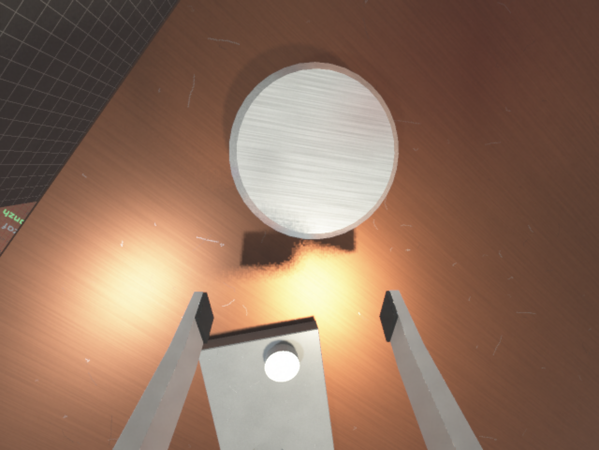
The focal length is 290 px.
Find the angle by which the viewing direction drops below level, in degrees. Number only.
76
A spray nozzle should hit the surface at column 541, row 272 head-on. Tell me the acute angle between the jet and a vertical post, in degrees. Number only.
0
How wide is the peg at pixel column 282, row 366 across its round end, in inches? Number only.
0.9
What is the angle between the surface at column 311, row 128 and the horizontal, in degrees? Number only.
0
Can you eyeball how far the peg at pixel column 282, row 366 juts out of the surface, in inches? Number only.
0.3
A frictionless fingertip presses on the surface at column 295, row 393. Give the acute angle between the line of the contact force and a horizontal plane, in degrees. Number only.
90
